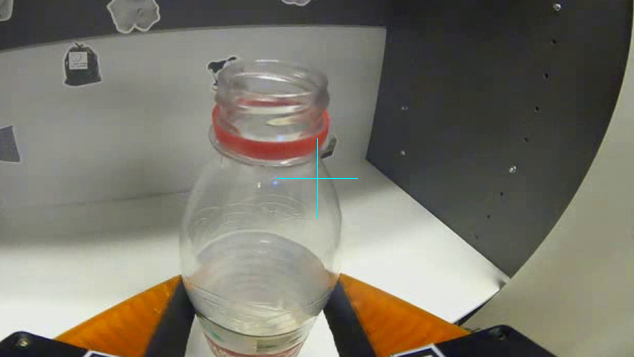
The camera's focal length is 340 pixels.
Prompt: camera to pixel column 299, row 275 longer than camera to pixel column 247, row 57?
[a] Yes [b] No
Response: b

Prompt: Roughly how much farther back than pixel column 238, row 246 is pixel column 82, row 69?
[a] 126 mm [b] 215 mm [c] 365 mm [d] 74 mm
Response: a

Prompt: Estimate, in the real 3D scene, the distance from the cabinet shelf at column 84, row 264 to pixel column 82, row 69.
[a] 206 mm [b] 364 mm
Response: a

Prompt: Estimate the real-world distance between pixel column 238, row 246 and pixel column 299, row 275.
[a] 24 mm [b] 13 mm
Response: a

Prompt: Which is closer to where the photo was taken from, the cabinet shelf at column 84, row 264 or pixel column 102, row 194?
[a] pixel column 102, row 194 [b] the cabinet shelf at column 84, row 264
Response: b

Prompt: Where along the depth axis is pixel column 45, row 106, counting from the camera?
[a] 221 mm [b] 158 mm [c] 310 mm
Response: a

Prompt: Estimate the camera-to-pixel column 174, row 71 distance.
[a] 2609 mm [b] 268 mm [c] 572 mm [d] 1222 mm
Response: b

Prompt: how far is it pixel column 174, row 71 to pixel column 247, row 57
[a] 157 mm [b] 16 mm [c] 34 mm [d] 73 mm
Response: d

